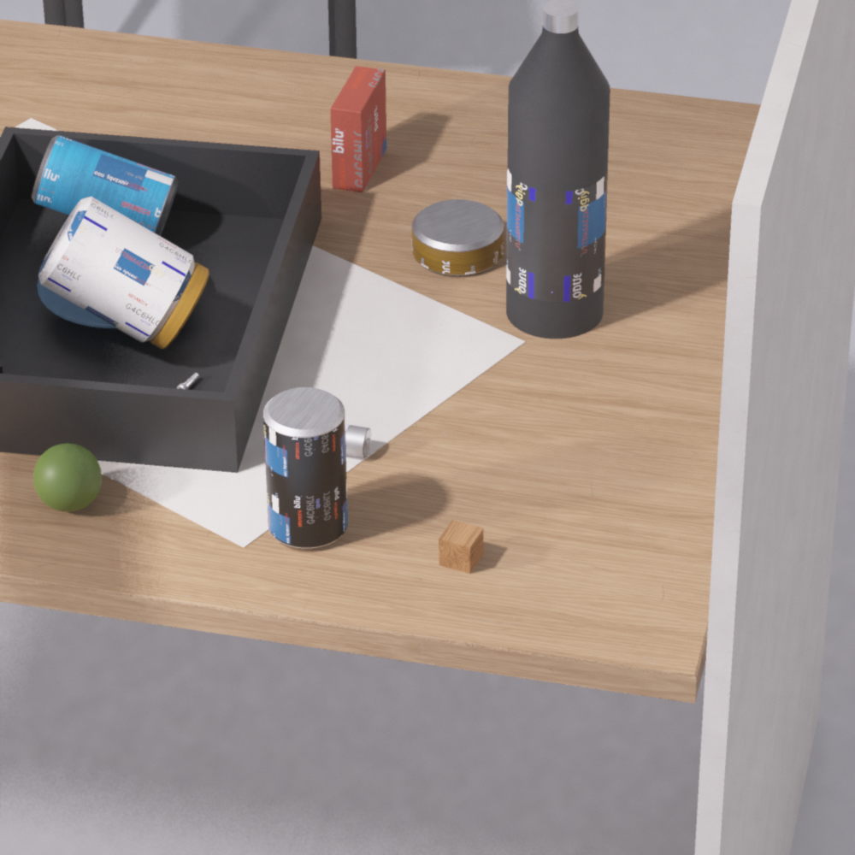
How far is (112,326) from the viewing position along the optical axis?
115.12 inches

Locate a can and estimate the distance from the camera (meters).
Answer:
(305,468), 2.655 meters

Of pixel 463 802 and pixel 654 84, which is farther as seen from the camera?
pixel 654 84

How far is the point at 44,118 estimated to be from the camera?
3.262 meters

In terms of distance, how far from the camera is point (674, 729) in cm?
372.3

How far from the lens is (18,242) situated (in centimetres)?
307.6

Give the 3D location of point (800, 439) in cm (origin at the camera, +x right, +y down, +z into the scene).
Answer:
(33.2, 1.1, 294.2)

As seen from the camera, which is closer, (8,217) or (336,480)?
(336,480)

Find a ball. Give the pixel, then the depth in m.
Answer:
(67, 477), 2.716 m

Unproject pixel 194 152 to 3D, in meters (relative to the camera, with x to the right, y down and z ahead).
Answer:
(-0.217, -0.256, 3.076)

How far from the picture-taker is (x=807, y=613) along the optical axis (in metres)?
3.333

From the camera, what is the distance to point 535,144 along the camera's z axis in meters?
2.837

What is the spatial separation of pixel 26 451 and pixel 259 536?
0.233 m

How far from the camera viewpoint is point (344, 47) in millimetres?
4364

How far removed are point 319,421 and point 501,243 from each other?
0.453 metres

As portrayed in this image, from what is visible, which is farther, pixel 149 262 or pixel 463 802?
pixel 463 802

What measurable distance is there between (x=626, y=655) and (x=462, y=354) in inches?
16.90

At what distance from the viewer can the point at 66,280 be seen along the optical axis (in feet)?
9.334

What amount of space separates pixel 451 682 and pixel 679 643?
1196 millimetres
